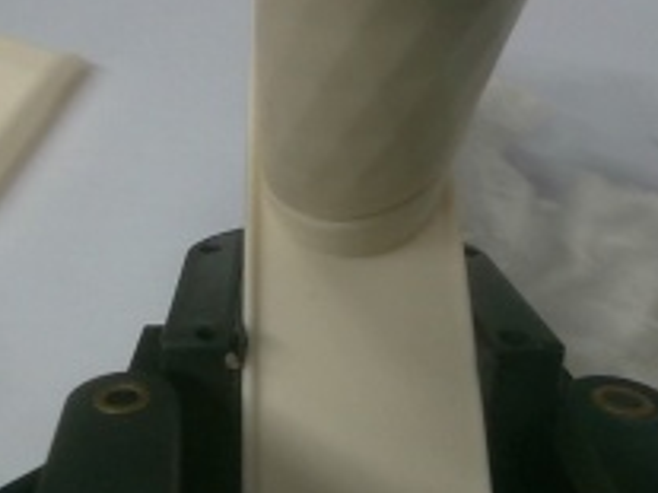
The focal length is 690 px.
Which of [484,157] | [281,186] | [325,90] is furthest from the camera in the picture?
[484,157]

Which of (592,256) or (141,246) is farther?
(141,246)

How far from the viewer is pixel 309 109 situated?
2.60 inches

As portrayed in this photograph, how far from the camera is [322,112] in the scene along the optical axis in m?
0.066

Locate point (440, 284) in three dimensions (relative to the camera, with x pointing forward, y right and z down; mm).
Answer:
(86, 13, 5)

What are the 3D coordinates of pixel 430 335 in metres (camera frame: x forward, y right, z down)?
(0.082, 0.012, 0.010)

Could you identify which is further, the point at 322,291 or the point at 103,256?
the point at 103,256

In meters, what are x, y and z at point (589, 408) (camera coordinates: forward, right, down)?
(0.072, 0.026, 0.016)

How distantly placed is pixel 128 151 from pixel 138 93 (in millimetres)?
27

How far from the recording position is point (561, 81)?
0.211 m

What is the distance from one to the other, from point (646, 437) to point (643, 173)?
0.139 metres

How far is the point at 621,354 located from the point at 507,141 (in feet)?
0.226

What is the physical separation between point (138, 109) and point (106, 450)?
21.7 centimetres

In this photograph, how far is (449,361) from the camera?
3.18 inches

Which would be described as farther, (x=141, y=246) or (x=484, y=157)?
(x=141, y=246)

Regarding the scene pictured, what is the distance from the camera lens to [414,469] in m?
0.074

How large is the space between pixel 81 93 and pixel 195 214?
0.089 metres

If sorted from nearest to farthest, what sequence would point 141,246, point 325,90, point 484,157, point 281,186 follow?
point 325,90
point 281,186
point 484,157
point 141,246

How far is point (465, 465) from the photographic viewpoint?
0.075 metres

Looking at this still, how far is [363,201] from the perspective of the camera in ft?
0.259

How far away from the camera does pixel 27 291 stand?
23.6cm

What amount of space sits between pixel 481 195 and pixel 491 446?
0.414ft

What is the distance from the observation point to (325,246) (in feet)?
0.283
